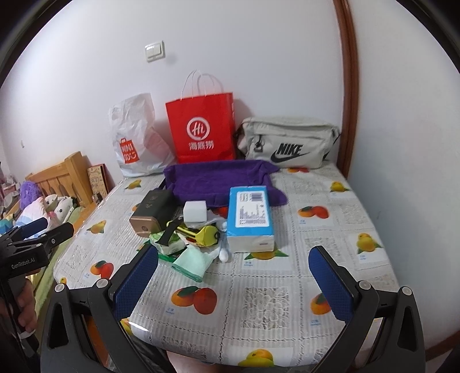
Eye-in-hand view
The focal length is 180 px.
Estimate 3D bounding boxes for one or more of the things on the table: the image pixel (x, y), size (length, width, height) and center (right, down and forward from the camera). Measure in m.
- blue and white box: [250, 228]; [0.148, 0.089, 0.060]; [0.042, 0.072, 0.383] m

